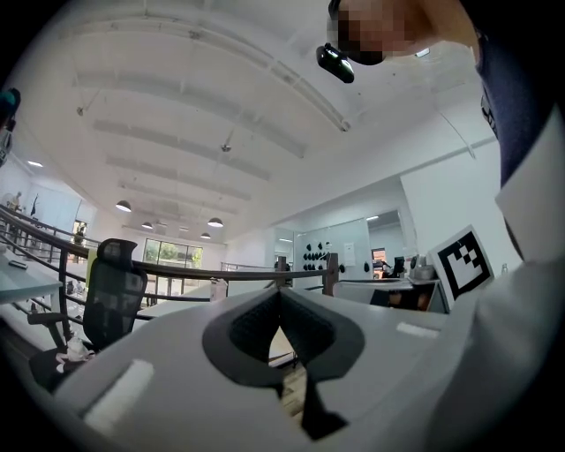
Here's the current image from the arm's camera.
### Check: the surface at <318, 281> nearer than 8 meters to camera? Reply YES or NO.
YES

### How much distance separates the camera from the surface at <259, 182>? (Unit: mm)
4519 millimeters

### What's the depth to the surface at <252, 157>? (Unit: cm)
344.9 centimeters

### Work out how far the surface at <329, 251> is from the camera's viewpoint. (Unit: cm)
437.2 centimeters

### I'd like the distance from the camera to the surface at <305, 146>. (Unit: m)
2.971 meters

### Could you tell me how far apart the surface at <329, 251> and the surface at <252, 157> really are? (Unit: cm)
383.1 centimeters

